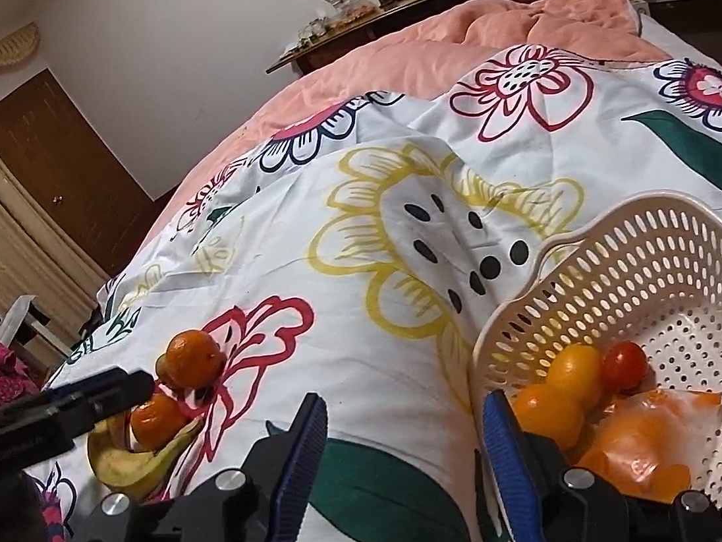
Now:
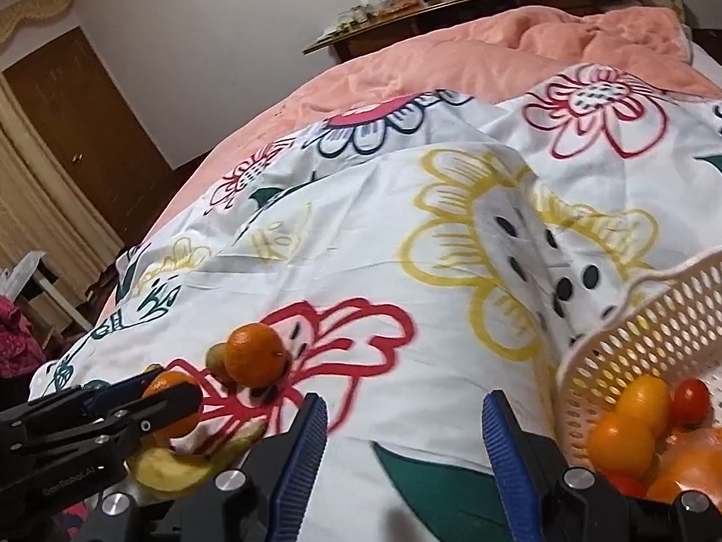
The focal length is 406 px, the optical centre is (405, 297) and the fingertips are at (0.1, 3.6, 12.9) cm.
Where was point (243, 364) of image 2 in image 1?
[180, 367]
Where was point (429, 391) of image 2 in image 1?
[320, 373]
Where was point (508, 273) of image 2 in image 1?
[413, 256]
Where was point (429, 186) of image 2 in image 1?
[342, 184]
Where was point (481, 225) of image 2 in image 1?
[387, 214]
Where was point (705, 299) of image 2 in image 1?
[625, 256]
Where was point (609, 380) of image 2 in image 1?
[534, 352]
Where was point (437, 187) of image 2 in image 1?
[349, 184]
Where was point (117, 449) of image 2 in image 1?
[66, 424]
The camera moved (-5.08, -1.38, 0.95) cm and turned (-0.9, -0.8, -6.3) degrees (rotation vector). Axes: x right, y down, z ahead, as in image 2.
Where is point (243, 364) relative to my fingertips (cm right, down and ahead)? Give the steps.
In image 1: (180, 367)
Lens distortion: too large to triangulate
Estimated depth ≈ 22.8 cm
Right of the camera ≈ -9.7 cm
Down from the camera ≈ 4.0 cm
Offset = (right, down, depth) - fingertips = (-9.7, 4.0, 22.8) - (0.1, 3.6, 12.9) = (-9.8, 0.4, 9.9) cm
Between the fingers? no
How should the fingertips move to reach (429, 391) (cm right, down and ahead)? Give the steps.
In image 1: (320, 373)
Lens distortion: small
Without the rotation = (320, 373) rotated by (0.9, 0.8, 6.3) degrees = (319, 357)
Parallax in x = 319 - 429 = -110 px
Pixels from centre = 319 - 405 = -86 px
Depth = (focal length · move right - pixels from centre · move ahead) / parallax = (406 · (-5.08) - (-86) · 0.95) / (-110) = (-2062.48 - (-81.7)) / (-110) = -1980.78 / (-110) = 18.0 cm
Right of the camera = (x - centre x) · depth / focal length = (429 - 405) · 18.0 / 406 = 1.1 cm
Down from the camera = (y - centre y) · depth / focal length = (391 - 297) · 18.0 / 406 = 4.2 cm
Offset = (right, down, depth) - fingertips = (1.1, 4.2, 18.0) - (0.1, 3.6, 12.9) = (1.0, 0.6, 5.1) cm
Between the fingers? no
